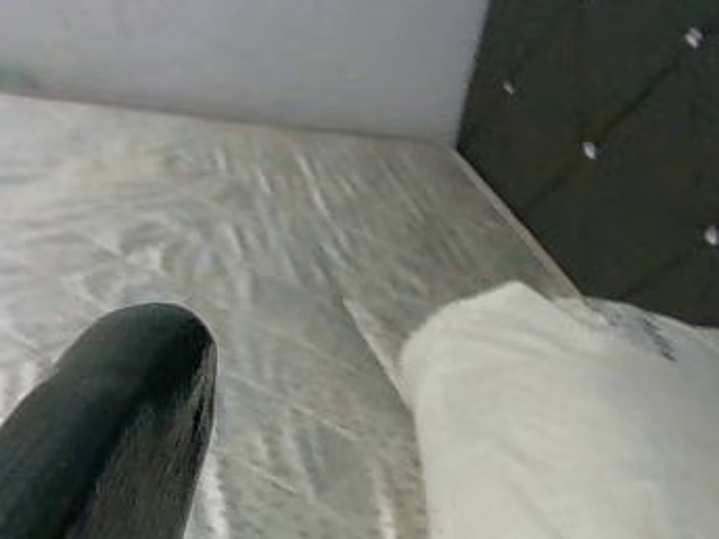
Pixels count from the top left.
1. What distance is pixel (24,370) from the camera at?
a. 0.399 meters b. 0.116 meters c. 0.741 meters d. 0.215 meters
c. 0.741 meters
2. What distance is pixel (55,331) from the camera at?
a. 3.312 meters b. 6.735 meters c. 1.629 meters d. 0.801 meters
d. 0.801 meters
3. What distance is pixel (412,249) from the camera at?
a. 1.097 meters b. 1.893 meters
a. 1.097 meters
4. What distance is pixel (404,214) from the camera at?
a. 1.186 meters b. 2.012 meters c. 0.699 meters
a. 1.186 meters
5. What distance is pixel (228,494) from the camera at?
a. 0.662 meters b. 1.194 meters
a. 0.662 meters
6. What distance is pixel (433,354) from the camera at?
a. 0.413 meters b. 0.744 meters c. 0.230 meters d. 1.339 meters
b. 0.744 meters
